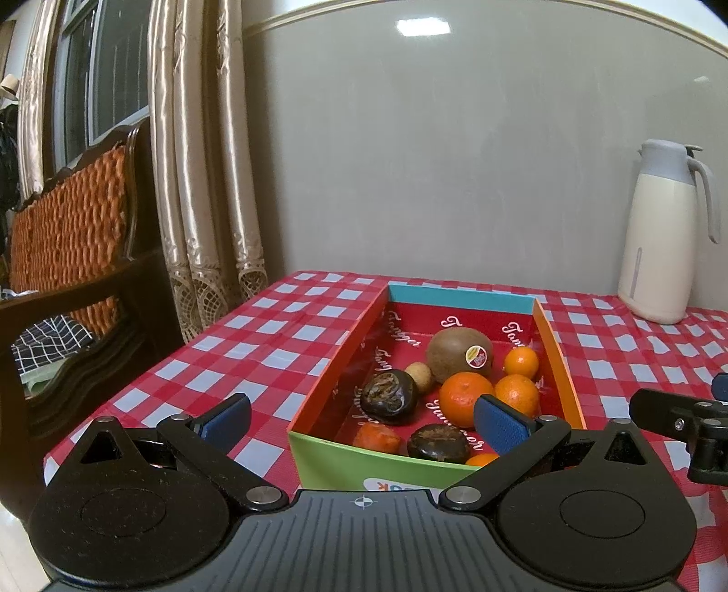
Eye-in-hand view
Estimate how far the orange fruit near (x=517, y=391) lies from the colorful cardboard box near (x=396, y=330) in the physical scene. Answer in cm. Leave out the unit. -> 17.9
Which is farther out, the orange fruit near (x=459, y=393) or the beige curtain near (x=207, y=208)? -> beige curtain
